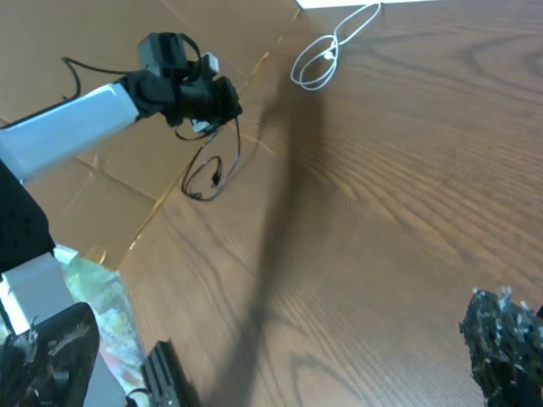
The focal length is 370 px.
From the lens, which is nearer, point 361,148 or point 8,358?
point 8,358

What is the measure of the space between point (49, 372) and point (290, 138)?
634 mm

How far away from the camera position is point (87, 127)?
42.9cm

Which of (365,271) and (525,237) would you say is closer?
(525,237)

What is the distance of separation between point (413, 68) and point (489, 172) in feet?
0.751

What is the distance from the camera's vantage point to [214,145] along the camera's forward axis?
0.878 m

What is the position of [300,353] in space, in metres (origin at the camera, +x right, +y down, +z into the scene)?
(0.036, 0.189, 0.462)

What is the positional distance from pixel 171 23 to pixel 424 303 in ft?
2.399

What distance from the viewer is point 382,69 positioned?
60.1 cm

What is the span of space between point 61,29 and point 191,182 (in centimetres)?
39.3

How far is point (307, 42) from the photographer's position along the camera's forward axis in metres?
0.810

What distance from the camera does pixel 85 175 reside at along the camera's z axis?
2.667ft

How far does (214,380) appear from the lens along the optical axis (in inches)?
21.18

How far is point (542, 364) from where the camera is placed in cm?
6.9

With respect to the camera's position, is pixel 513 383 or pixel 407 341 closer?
pixel 513 383

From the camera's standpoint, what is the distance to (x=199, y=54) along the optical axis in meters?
0.779

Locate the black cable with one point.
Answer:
(208, 175)

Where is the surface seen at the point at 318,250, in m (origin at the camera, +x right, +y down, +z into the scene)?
(0.066, 0.066, 0.517)
